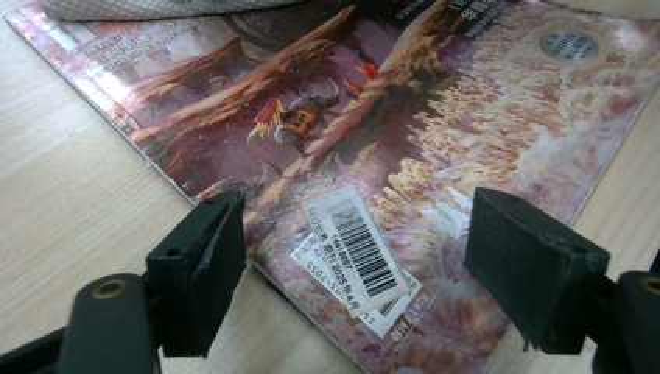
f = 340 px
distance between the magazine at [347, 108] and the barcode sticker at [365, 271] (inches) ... 2.6
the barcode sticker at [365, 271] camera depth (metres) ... 0.100
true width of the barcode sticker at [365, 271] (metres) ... 0.019
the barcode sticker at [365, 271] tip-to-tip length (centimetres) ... 3.8
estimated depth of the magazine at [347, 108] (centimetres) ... 13.4
